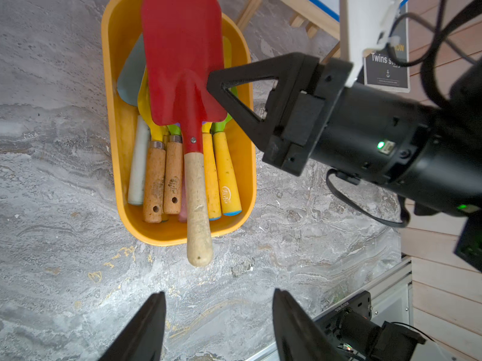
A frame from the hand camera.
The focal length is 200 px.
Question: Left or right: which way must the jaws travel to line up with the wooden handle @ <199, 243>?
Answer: left

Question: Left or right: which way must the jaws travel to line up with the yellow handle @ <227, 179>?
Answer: right

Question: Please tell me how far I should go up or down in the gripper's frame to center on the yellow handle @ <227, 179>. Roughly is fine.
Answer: down 2 centimeters

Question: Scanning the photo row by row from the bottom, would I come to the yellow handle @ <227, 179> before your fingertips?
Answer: no

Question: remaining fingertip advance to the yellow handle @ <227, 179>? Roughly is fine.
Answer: about 17 centimeters

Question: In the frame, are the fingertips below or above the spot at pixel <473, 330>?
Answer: above

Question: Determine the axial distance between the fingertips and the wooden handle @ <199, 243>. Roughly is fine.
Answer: about 6 centimeters

